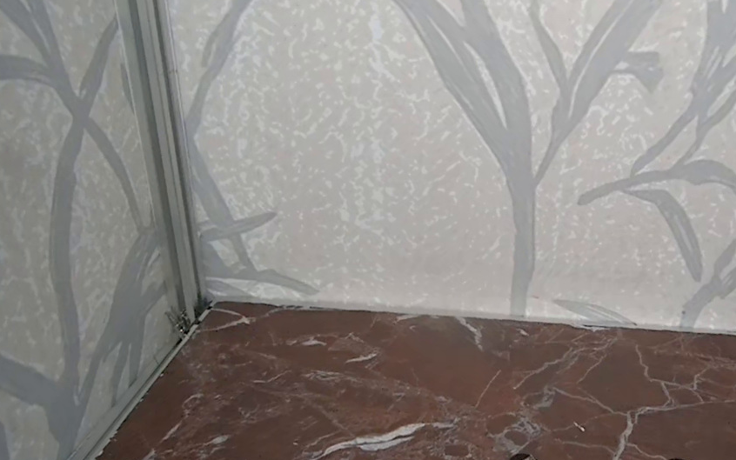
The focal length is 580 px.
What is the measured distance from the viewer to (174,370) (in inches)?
23.90

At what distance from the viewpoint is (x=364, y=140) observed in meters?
0.650

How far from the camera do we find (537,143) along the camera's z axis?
614 mm

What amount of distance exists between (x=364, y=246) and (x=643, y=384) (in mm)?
337

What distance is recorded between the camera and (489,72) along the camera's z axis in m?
0.597

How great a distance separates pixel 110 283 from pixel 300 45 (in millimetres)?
290

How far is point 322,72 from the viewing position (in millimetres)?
631

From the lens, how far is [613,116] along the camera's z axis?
58.7 cm

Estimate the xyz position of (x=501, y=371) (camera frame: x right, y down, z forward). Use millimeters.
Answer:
(137, 132, 573)

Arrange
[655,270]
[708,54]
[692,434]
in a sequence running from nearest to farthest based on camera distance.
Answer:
[692,434] → [708,54] → [655,270]

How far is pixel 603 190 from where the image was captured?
61.8cm

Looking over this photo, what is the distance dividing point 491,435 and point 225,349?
0.939ft

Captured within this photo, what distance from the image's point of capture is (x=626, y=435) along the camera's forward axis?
0.489 meters

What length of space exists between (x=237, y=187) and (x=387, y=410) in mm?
303

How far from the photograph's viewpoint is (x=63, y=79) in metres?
0.553

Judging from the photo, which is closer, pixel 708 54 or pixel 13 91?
pixel 13 91

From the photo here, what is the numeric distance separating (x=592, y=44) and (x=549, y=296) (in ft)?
0.901

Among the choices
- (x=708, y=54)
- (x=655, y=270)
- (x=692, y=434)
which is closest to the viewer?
(x=692, y=434)

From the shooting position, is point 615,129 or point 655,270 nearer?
point 615,129

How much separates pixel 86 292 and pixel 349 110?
29.8 cm

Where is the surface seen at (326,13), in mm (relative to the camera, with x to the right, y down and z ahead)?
(-36, -205, 606)

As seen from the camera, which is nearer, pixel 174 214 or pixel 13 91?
pixel 13 91

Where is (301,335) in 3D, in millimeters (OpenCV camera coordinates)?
(-64, 104, 648)
